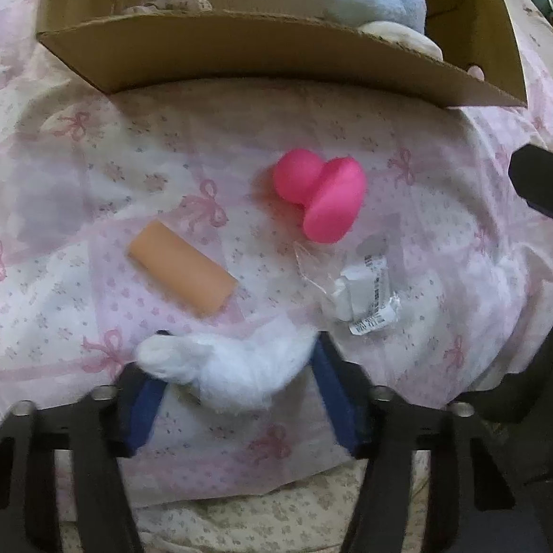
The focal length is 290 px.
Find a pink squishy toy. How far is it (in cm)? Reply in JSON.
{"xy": [322, 195], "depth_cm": 11.5}
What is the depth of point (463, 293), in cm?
15.3
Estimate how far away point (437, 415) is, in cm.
6.1
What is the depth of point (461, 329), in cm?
14.8
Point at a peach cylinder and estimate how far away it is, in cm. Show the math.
Location: (182, 274)
Opposite edges: (135, 237), (225, 304)
Size in pixels = sqrt((225 - 135)^2 + (304 - 237)^2) = 112 px
True size ≈ 5.2 cm
Distance from the camera = focal length * true size / size in pixels = 290 * 5.2 / 112 = 13.5 cm
